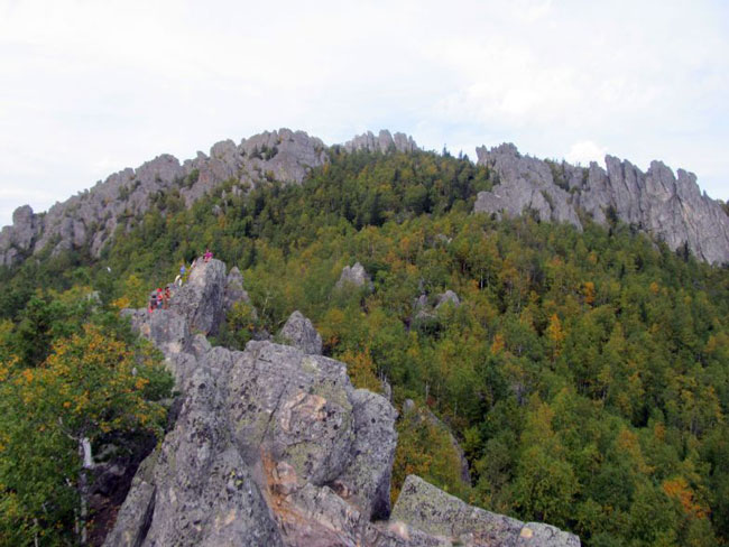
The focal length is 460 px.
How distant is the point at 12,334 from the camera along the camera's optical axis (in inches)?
793

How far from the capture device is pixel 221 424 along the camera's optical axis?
11805 mm

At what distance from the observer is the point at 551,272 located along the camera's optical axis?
76.8m

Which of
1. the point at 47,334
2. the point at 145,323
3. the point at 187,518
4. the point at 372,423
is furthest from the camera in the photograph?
the point at 145,323

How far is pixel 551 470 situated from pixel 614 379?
31.8 m

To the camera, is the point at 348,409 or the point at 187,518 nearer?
the point at 187,518

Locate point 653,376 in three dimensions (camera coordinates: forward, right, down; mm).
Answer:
(60938, 38577, 13708)

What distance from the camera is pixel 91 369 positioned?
12.8m

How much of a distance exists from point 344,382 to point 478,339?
1854 inches

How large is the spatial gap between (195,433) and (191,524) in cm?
197

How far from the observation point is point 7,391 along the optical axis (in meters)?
12.3

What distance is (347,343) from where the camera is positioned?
153 feet

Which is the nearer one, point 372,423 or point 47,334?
point 372,423

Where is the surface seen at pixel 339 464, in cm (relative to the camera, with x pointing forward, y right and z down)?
(1323, -73, 554)

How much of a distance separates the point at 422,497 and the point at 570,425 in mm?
35305

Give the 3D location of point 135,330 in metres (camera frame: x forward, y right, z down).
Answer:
(23.16, -11.64, 2.87)

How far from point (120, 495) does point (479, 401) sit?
37721 millimetres

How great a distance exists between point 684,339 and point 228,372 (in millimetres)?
77059

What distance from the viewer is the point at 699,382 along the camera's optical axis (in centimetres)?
5981

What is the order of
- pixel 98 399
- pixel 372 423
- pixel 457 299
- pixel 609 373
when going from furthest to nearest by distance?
pixel 457 299, pixel 609 373, pixel 372 423, pixel 98 399

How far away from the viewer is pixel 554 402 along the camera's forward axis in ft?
149

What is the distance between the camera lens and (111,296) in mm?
43688

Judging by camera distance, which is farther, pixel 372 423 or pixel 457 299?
pixel 457 299
